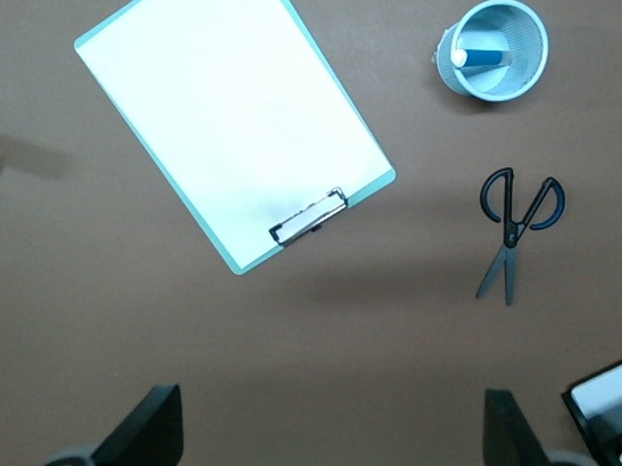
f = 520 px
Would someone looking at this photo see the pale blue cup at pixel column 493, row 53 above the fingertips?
Yes.
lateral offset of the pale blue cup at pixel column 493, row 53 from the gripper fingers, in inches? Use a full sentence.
The side-to-side move that centers the gripper on the pale blue cup at pixel column 493, row 53 is 5.3 inches to the right.
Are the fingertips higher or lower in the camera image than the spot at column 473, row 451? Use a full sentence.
In the camera image, the fingertips appear higher than the spot at column 473, row 451.
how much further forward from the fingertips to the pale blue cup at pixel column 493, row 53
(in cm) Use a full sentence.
Along the tool axis, the pale blue cup at pixel column 493, row 53 sits beyond the tool tip by 36.3 centimeters.
